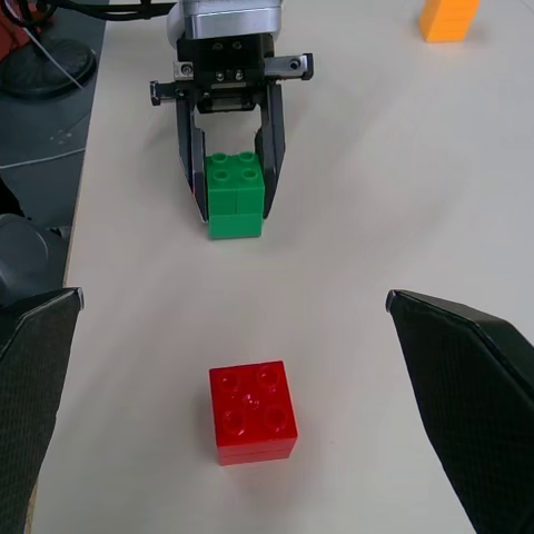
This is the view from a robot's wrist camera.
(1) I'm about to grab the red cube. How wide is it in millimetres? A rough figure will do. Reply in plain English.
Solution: I'd say 31 millimeters.
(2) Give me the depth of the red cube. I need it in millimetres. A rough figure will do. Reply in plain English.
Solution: Looks like 166 millimeters.
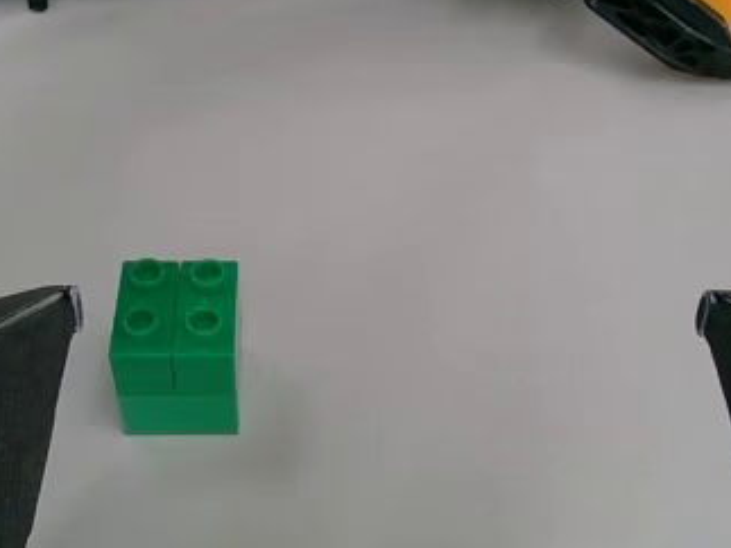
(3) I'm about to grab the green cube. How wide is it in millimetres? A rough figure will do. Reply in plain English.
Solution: I'd say 29 millimeters.
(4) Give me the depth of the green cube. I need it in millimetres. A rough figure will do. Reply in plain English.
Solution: Looks like 213 millimeters.
